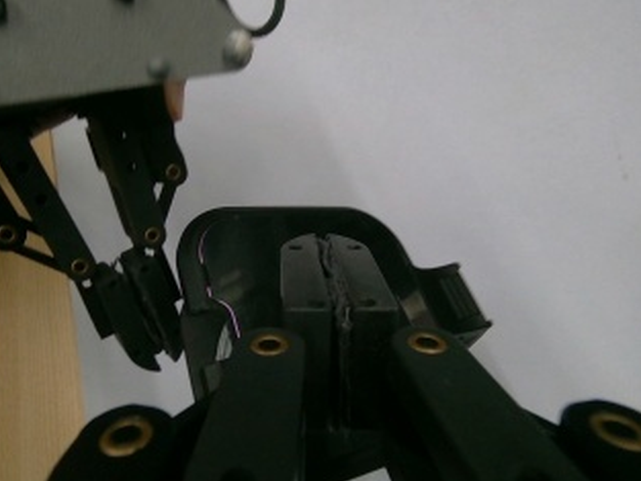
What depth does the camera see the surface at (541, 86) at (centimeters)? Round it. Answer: The camera sees the surface at (541, 86) at a depth of 31 cm.
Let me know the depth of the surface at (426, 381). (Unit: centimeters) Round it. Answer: The distance from the camera to the surface at (426, 381) is 6 cm.
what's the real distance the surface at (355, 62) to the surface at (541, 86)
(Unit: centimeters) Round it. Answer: Between the surface at (355, 62) and the surface at (541, 86), the distance is 12 cm.
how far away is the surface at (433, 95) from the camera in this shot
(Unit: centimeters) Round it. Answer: In this image, the depth of the surface at (433, 95) is roughly 30 cm.
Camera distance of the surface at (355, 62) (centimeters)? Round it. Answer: Judging by eye, the surface at (355, 62) is 32 cm from the camera.
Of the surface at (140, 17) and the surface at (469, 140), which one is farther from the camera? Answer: Between the surface at (469, 140) and the surface at (140, 17), the more distant from the lens is the surface at (469, 140).
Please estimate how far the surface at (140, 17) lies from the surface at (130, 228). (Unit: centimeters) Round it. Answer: The direct distance between the surface at (140, 17) and the surface at (130, 228) works out to 8 cm.
